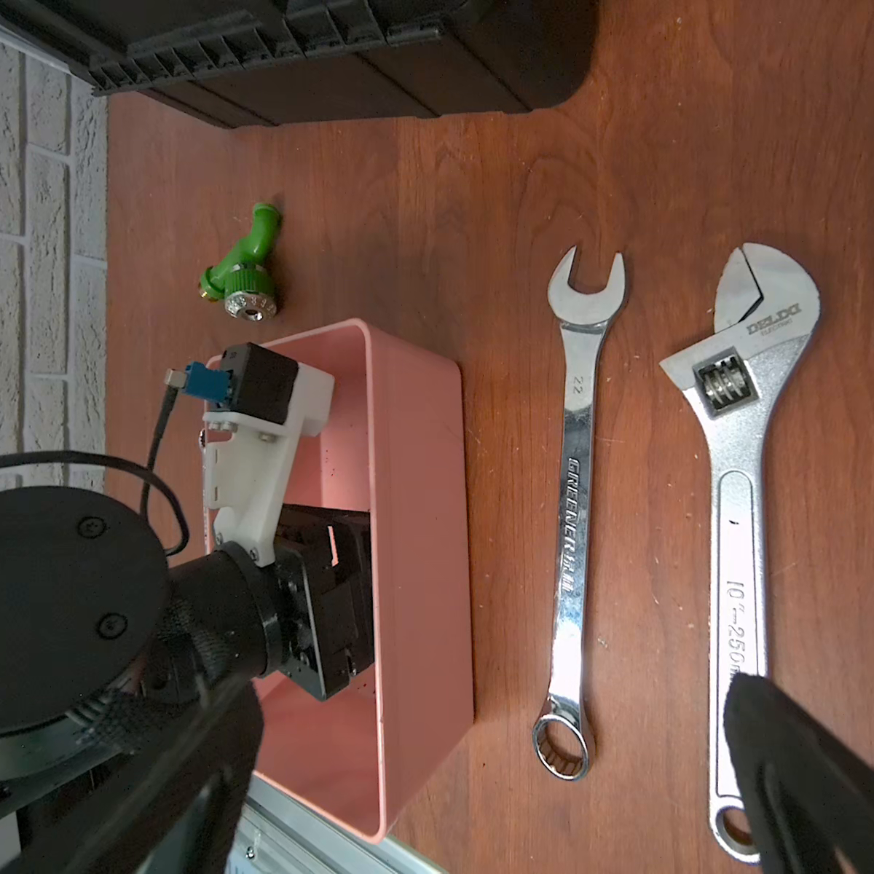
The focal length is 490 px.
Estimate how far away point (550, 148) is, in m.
0.269
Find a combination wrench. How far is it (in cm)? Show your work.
Pixel: (572, 514)
Opposite edges: (551, 774), (587, 293)
Size in the image = sqrt((587 - 551)^2 + (774 - 293)^2) = 482 px
True size ≈ 23.7 cm
Distance = focal length * true size / size in the image = 490 * 23.7 / 482 = 24.1 cm
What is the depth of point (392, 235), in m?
0.337
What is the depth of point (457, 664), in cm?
28.0
